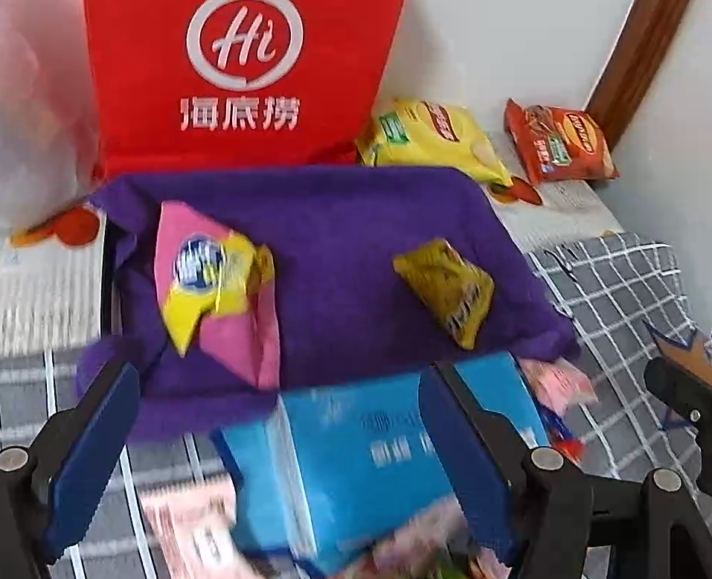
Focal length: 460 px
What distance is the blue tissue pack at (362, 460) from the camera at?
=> 22.1cm
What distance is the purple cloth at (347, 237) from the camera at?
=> 39.2cm
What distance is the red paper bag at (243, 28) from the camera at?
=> 27.4cm
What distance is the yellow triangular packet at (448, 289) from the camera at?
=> 33.7cm
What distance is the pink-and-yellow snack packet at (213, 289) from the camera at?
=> 25.8cm
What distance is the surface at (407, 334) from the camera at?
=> 34.5cm
